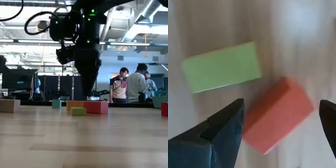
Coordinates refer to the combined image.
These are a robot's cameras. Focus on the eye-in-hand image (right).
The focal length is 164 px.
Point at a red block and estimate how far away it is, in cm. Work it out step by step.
Position in the image: (277, 112)
Endpoints: (244, 141), (304, 89)
Size in the image = sqrt((304 - 244)^2 + (141 - 89)^2) = 79 px
True size: about 6.5 cm
Depth = focal length * true size / size in the image = 164 * 6.5 / 79 = 13.5 cm
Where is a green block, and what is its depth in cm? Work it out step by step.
Position in the image: (221, 66)
Endpoints: (185, 77), (257, 59)
Size in the image = sqrt((257 - 185)^2 + (77 - 59)^2) = 74 px
True size: about 6.1 cm
Depth = focal length * true size / size in the image = 164 * 6.1 / 74 = 13.5 cm
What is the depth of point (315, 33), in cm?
13.7
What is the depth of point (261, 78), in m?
0.150
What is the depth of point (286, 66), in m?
0.146
